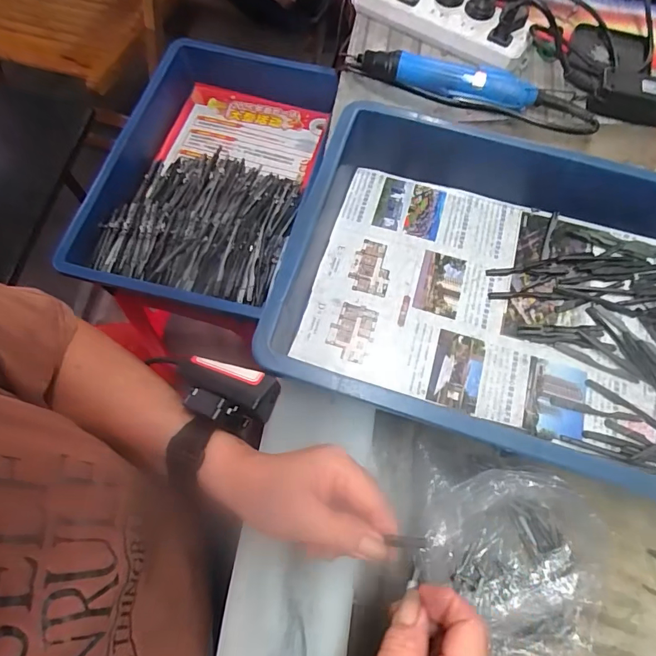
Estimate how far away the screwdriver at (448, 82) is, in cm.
51.9
